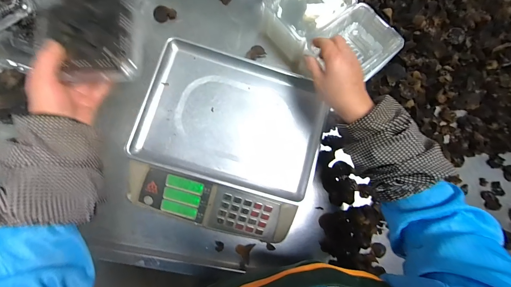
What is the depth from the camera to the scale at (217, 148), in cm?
51.0
